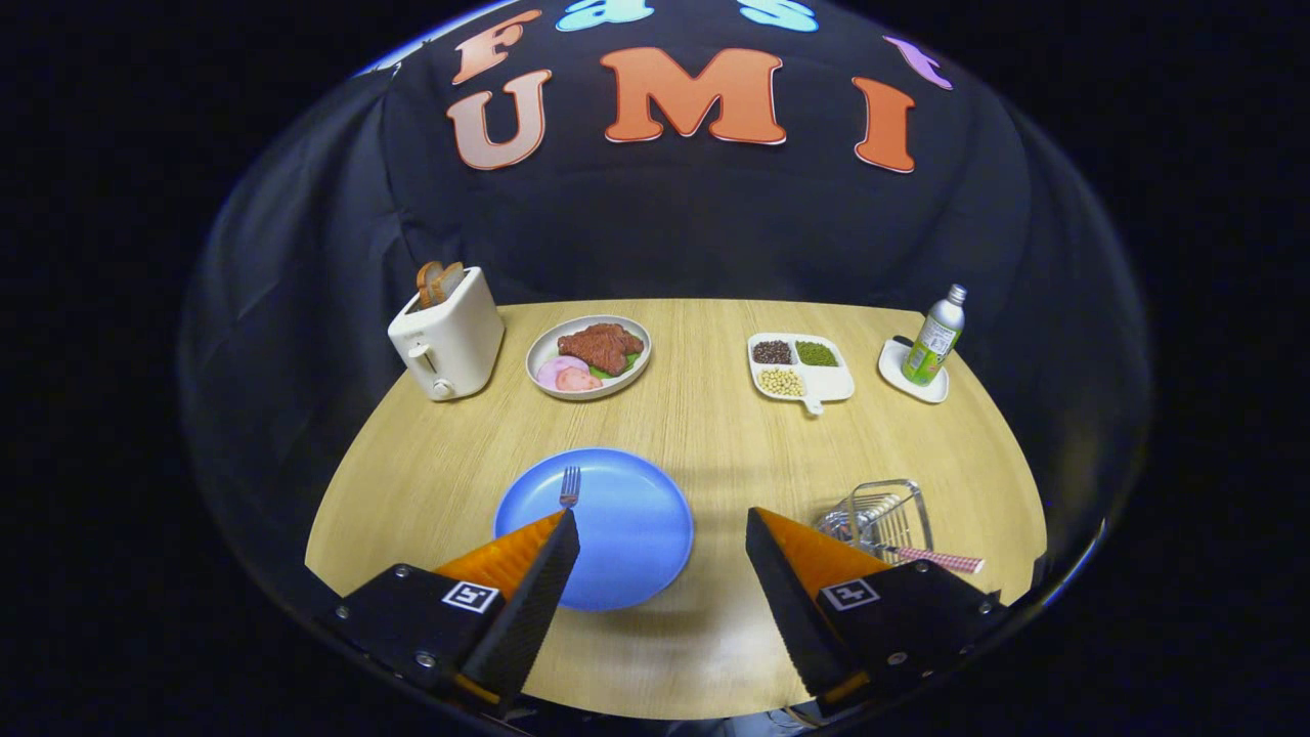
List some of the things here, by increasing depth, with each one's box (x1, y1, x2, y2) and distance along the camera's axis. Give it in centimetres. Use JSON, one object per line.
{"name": "metal wire basket", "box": [815, 479, 933, 565], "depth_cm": 26.7}
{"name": "blue plate", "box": [494, 447, 694, 611], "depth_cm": 30.2}
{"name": "green bottle", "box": [902, 285, 966, 386], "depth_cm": 33.0}
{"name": "bread slice", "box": [428, 262, 465, 304], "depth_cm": 39.6}
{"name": "white toaster", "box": [388, 267, 505, 401], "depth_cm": 40.0}
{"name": "white divided plate", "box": [747, 333, 855, 415], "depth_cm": 42.8}
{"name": "white divided plate", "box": [878, 340, 950, 403], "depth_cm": 47.4}
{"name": "brown meat steak", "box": [557, 331, 626, 376], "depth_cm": 49.3}
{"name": "white divided plate", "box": [525, 315, 653, 401], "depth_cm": 52.8}

